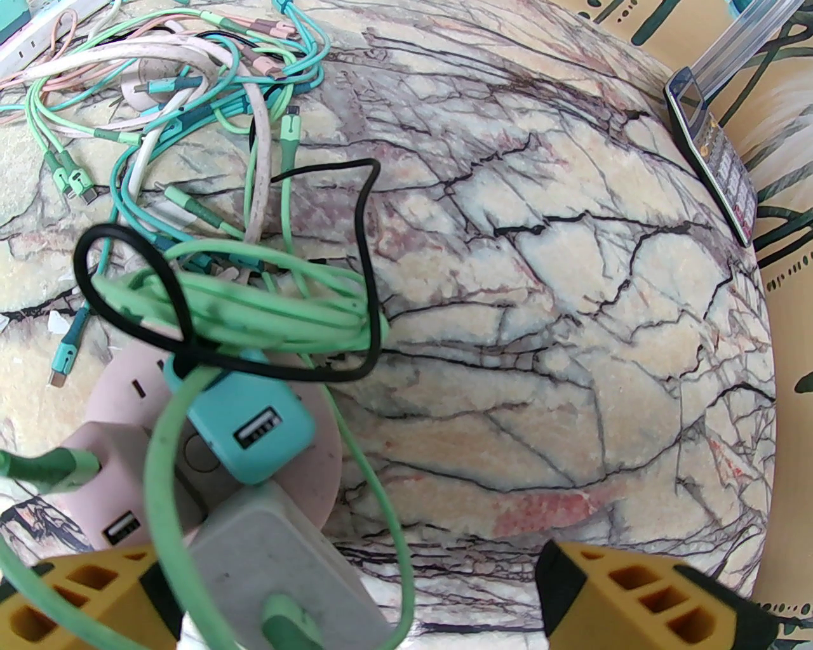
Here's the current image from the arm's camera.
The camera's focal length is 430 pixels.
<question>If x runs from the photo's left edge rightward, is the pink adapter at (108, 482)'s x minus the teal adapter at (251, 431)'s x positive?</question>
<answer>No</answer>
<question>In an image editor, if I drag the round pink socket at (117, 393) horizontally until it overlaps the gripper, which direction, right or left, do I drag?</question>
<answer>Right</answer>
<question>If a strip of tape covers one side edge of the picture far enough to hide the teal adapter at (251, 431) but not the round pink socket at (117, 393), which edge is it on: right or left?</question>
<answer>Right</answer>
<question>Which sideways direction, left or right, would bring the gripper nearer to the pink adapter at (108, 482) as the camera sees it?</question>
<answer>Left</answer>
